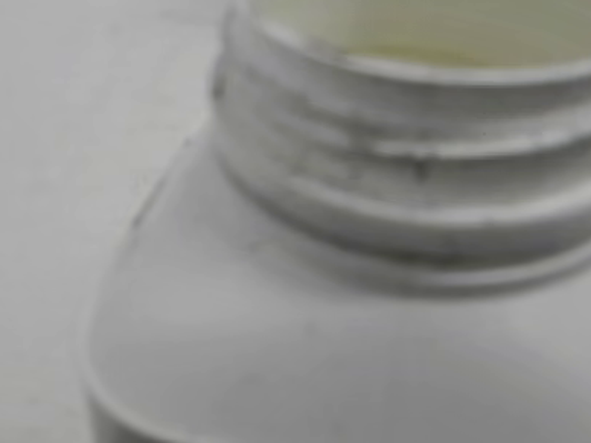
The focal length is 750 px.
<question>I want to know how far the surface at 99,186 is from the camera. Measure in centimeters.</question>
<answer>About 23.4 centimeters.</answer>
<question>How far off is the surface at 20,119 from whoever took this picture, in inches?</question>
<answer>About 10.3 inches.</answer>
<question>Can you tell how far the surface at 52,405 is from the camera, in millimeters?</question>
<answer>About 169 millimeters.</answer>
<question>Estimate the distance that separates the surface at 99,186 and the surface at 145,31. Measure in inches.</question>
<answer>About 4.4 inches.</answer>
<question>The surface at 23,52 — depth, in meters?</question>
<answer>About 0.298 meters.</answer>
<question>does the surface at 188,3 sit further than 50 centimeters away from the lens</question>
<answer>No.</answer>
